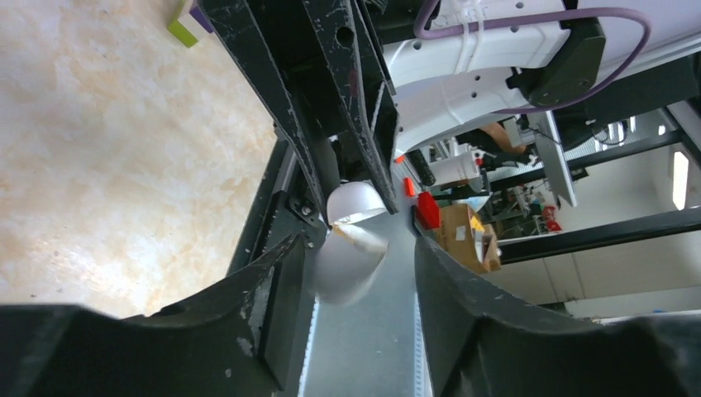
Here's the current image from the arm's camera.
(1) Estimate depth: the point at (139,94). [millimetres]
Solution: I'd estimate 370 mm.
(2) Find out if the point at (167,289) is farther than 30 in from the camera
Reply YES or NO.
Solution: NO
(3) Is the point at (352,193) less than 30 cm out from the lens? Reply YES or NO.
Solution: YES
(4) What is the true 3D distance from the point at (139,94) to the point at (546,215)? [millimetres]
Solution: My estimate is 6035 mm.
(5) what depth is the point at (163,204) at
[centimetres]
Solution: About 36.1 cm.
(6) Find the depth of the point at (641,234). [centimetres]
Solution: The camera is 381.1 cm from the point at (641,234).
